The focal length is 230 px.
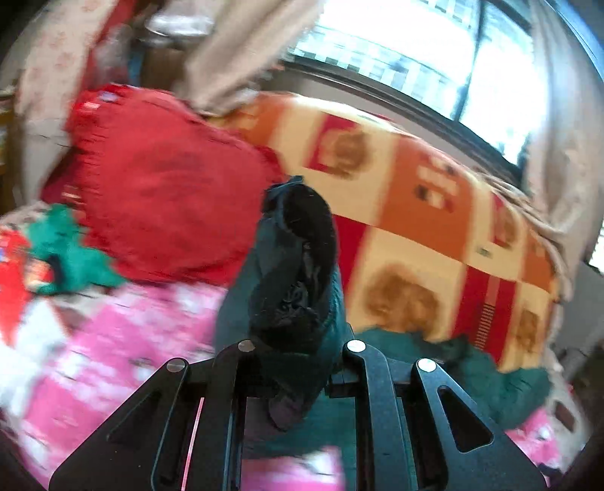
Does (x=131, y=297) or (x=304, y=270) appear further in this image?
(x=131, y=297)

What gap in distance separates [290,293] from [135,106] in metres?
0.419

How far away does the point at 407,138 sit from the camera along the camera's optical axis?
483 millimetres

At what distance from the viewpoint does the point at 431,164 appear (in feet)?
1.551

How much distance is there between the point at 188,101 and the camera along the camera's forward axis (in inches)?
18.66

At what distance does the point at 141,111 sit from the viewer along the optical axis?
0.272 m

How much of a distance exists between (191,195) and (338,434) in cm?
41.6

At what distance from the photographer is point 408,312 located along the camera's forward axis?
436 millimetres

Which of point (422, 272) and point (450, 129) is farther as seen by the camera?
point (450, 129)

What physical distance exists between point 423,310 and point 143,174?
58.1cm

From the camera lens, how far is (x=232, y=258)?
1.298 ft

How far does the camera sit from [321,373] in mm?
74

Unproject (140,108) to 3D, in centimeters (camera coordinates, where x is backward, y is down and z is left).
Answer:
(-27.2, -23.6, 26.8)

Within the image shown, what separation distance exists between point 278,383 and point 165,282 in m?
0.303

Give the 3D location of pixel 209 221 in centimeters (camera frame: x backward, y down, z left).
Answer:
(-35.9, -4.3, 14.7)

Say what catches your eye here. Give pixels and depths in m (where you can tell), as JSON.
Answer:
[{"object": "red cushion", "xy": [161, 181], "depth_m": 0.302}, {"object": "bright window", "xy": [434, 48]}, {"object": "jacket", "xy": [291, 272]}, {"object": "checked quilt", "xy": [434, 226], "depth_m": 0.461}]

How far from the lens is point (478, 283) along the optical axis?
45.0cm

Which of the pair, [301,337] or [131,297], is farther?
[131,297]
